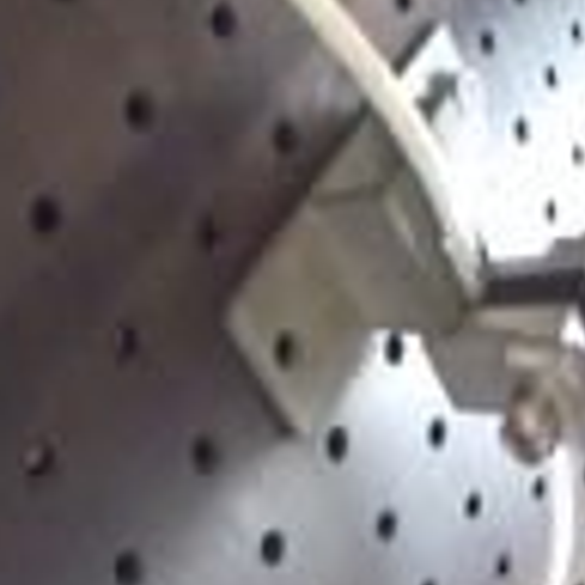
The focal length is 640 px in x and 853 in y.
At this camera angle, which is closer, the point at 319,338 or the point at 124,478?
the point at 124,478

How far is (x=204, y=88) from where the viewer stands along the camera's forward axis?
131 mm

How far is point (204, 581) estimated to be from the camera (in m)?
0.13

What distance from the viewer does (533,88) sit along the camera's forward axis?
195 millimetres

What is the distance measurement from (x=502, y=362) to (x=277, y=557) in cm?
6.6

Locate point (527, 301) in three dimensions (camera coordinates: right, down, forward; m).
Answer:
(0.048, 0.001, 0.124)

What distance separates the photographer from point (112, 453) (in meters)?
0.12

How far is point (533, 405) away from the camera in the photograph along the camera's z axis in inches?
3.97

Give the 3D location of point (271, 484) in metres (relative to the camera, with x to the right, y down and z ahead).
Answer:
(-0.005, 0.032, 0.141)

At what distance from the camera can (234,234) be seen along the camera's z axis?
13.5cm

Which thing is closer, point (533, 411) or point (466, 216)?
point (533, 411)

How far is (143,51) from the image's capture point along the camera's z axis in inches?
4.85

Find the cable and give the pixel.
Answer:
[380,76]

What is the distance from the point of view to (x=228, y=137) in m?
0.13

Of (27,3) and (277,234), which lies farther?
(277,234)

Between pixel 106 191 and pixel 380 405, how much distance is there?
0.258ft

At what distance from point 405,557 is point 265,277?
72 mm
